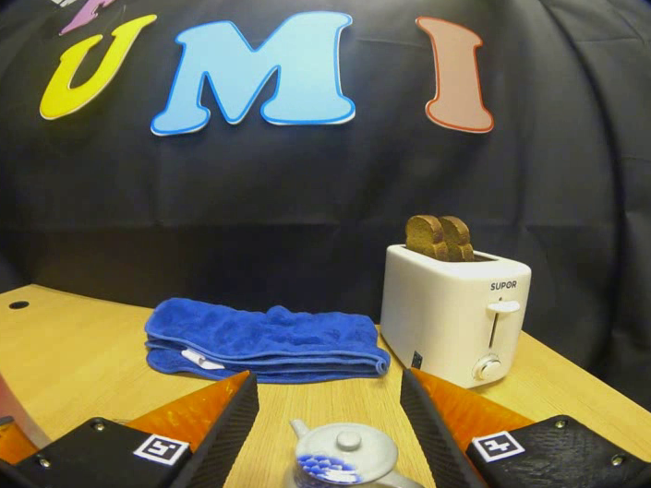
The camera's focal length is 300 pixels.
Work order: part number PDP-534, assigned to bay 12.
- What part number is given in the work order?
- PDP-534
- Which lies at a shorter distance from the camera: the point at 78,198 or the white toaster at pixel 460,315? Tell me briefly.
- Closer: the white toaster at pixel 460,315
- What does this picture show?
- A gripper's two fingers reach over a wooden table that holds a small teapot, a folded cloth and a toaster with bread in it.
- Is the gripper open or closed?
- It is open.
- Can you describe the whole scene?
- A light wooden table stands in front of a black cloth backdrop with large colourful letters on it. On the table are a folded blue towel, a white toaster with two slices of brown bread sticking out, and a small white teapot with a blue pattern. Two gripper fingers with orange and black parts come in from the bottom of the view.
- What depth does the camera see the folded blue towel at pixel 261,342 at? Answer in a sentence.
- It's 13.5 inches away.
